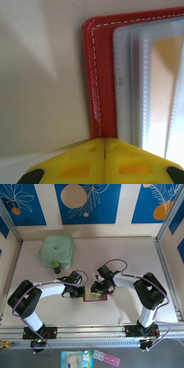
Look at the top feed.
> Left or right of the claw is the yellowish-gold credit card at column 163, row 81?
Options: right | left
right
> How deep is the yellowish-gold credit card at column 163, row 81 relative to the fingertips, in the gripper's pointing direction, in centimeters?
1.4 centimeters
